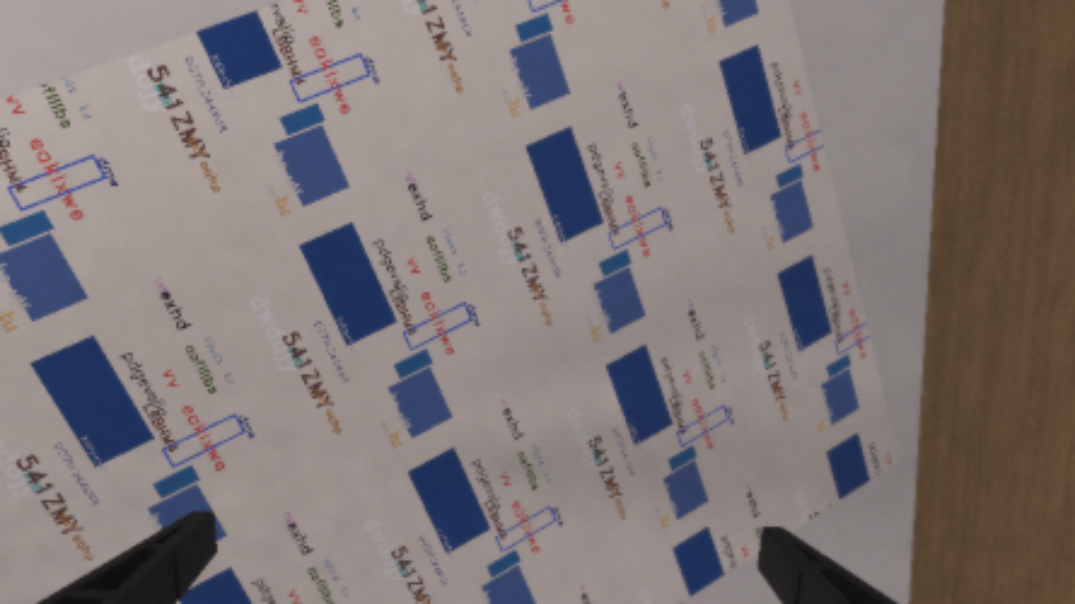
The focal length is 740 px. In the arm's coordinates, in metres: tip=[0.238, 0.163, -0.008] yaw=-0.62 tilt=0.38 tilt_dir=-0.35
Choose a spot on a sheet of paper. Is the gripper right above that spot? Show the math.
Sheet of paper: at (370, 339)
Where the gripper would land: (402, 456)
Offset right in the image ≈ -0.009 m
Offset up in the image ≈ 0.033 m
Image right, in the arm's axes = (cos(yaw), sin(yaw)) = (cos(-0.62), sin(-0.62)) = (0.814, -0.581)
Image up, in the arm's axes = (-sin(yaw), cos(yaw)) = (0.581, 0.814)
Move = offset right × image right + offset up × image up = -0.009 × (0.814, -0.581) + 0.033 × (0.581, 0.814) = (0.012, 0.032) m
New position = tip + move = (0.238, 0.163) + (0.012, 0.032) = (0.250, 0.195) m
Distance to move = √(0.012² + 0.032²) = 0.034 m
Lined up (within 0.02 m)? 0.034 ≥ 0.02, so no
